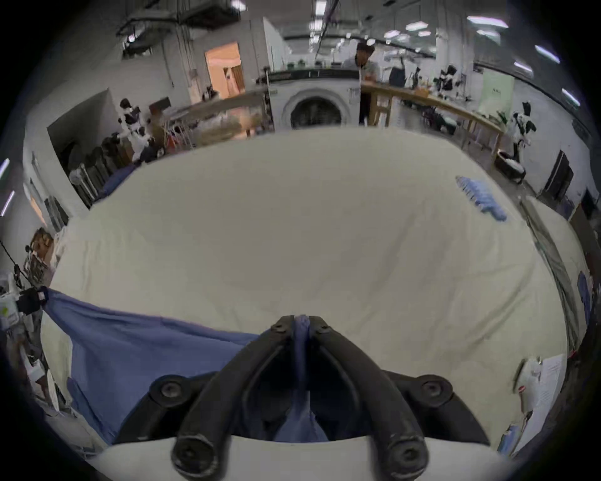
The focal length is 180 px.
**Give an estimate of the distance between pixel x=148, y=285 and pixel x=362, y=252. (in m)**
0.388 metres

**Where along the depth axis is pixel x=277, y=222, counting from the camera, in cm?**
31.3 centimetres

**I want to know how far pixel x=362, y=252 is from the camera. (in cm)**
25.8 centimetres

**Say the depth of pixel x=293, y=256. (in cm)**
26.7 centimetres

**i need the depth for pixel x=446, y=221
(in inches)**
10.9 inches

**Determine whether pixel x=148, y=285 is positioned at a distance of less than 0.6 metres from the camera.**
yes

